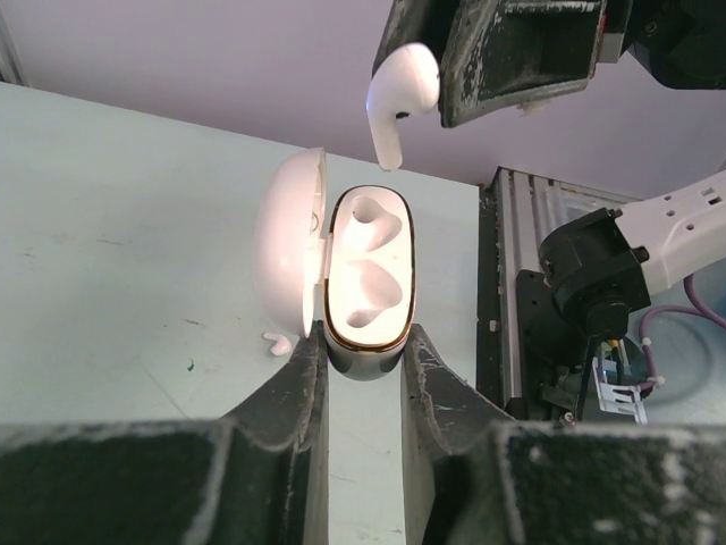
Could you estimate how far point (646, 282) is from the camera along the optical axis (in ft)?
1.18

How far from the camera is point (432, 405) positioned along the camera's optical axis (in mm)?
83

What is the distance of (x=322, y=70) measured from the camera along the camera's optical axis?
653mm

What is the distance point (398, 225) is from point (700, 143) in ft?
2.25

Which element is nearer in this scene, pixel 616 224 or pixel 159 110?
pixel 616 224

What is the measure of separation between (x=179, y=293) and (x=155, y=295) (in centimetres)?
2.1

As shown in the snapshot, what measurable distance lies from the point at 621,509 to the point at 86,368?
1.498 ft

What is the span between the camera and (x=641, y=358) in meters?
0.49

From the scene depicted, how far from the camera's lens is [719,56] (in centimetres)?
22.6

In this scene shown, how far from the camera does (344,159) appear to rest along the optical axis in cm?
67.2

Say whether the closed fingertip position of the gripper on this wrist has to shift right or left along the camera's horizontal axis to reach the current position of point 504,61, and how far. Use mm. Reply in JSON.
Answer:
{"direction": "right", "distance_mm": 35}

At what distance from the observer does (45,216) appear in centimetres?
52.4

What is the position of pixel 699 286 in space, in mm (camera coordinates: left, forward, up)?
(-418, 585, -18)

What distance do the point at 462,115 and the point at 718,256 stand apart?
1.123 feet

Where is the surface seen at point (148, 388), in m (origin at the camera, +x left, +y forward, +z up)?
(0.175, 0.404, -0.095)

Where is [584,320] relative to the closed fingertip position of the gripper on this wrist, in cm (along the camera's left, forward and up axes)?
(-17.5, 23.5, -2.1)

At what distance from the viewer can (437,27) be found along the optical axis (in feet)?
0.40

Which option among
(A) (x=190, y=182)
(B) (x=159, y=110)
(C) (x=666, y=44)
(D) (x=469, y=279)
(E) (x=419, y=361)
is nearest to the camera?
(E) (x=419, y=361)

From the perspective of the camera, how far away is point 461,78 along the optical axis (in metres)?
0.11

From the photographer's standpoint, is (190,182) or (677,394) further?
(190,182)

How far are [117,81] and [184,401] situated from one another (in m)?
0.53

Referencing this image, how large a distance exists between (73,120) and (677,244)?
0.70 meters

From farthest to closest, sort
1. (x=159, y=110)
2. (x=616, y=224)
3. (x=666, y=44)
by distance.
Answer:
(x=159, y=110)
(x=616, y=224)
(x=666, y=44)

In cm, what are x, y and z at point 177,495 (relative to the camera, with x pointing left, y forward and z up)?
(1.2, 3.2, -1.5)

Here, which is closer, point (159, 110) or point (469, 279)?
point (469, 279)

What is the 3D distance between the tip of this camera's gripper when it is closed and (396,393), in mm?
296

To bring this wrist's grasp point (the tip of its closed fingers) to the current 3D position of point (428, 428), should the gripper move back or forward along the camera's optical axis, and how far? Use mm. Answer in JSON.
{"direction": "back", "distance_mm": 78}
